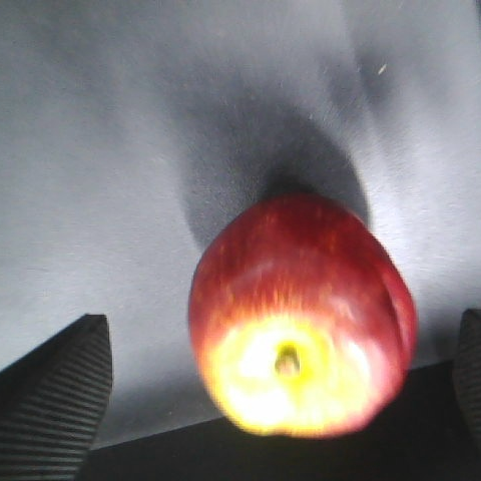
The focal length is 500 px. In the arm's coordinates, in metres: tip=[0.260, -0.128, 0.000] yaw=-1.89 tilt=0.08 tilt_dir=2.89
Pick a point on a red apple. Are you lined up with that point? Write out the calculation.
Red apple: at (303, 316)
Spot straight below the gripper: (284, 314)
Error right in the image ≈ 0.004 m
Error up in the image ≈ -0.001 m
Image right, in the arm's axes = (cos(yaw), sin(yaw)) = (cos(-1.89), sin(-1.89)) = (-0.314, -0.949)
Image up, in the arm's axes = (-sin(yaw), cos(yaw)) = (0.949, -0.314)
Move = error right × image right + error up × image up = 0.004 × (-0.314, -0.949) + (-0.001) × (0.949, -0.314) = (-0.002, -0.003) m
New position = tip + move = (0.260, -0.128) + (-0.002, -0.003) = (0.258, -0.131) m
Length of the move = √((-0.002)² + (-0.003)²) = 0.004 m
Lined up (within 0.02 m)? 0.004 < 0.02, so yes
